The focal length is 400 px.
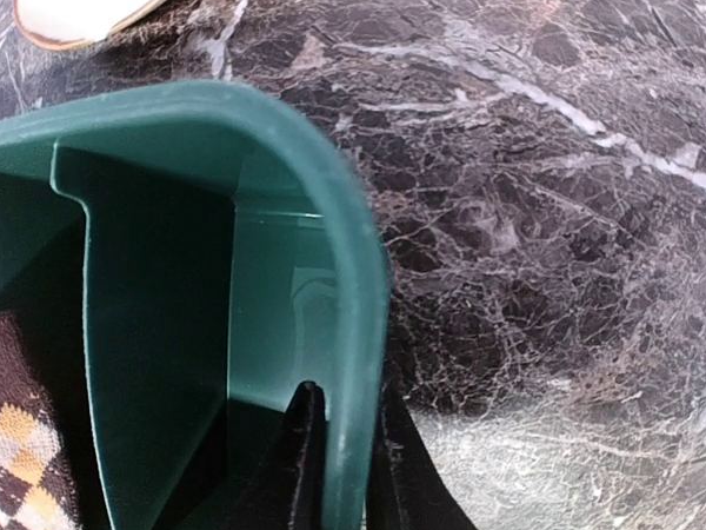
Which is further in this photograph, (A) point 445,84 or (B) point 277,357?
(B) point 277,357

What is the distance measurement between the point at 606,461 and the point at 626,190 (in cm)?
9.9

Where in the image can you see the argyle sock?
[12, 449]

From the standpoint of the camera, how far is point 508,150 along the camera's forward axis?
0.429ft

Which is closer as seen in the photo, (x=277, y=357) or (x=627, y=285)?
(x=627, y=285)

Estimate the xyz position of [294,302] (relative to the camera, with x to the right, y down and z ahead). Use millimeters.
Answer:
(-22, 14, 154)

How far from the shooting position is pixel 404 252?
0.14 metres

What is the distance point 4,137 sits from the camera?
0.238 ft

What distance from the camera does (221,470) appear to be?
151mm

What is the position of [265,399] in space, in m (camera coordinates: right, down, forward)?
(-0.036, 0.055, 0.156)

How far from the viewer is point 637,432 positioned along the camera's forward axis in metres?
0.11

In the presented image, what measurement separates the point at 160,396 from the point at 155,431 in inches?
0.55

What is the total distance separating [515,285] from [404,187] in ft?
0.17

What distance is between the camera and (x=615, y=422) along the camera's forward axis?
116 millimetres

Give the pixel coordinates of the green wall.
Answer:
[357, 318]

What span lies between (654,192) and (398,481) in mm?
134

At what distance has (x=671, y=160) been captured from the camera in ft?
0.38

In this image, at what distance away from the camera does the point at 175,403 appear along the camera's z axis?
0.440 feet
